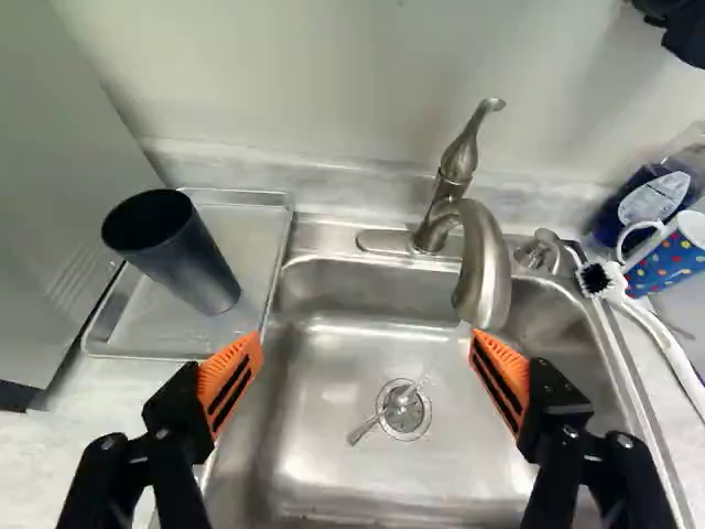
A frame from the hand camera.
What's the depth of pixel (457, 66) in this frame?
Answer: Roughly 13.6 inches from the viewpoint.
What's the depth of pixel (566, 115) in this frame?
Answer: Roughly 15.1 inches from the viewpoint.
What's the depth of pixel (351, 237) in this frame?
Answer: Roughly 19.4 inches from the viewpoint.
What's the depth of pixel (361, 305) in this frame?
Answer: Roughly 22.7 inches from the viewpoint.
